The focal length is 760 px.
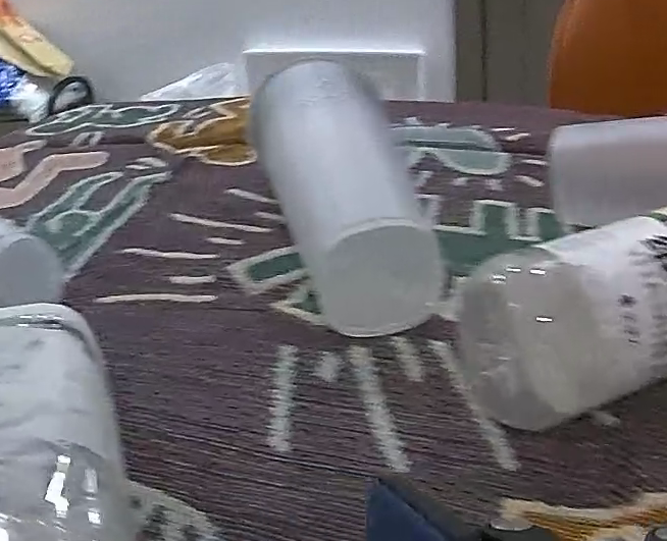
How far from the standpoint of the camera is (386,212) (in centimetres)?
29.6

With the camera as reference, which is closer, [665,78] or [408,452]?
[408,452]

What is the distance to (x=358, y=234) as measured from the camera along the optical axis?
0.289 metres

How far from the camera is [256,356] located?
1.004ft

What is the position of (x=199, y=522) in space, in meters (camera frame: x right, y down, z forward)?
(-0.040, 0.078, 0.223)

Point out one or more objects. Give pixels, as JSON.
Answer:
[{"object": "clear bottle", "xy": [31, 476]}]

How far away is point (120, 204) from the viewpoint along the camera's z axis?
1.445 ft

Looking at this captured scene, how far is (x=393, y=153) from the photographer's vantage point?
13.68 inches

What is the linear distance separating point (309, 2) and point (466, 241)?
4.965 feet

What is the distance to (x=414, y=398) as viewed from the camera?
27.6 centimetres

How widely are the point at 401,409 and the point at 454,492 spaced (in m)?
0.047

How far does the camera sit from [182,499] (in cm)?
23.1

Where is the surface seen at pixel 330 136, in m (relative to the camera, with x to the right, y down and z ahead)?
(0.000, -0.063, 0.352)

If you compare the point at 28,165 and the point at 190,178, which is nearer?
the point at 190,178

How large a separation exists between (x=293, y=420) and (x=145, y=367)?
0.232ft

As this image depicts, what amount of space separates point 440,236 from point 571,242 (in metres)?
0.146

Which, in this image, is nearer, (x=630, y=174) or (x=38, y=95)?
(x=630, y=174)

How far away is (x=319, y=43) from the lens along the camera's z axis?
5.917 feet
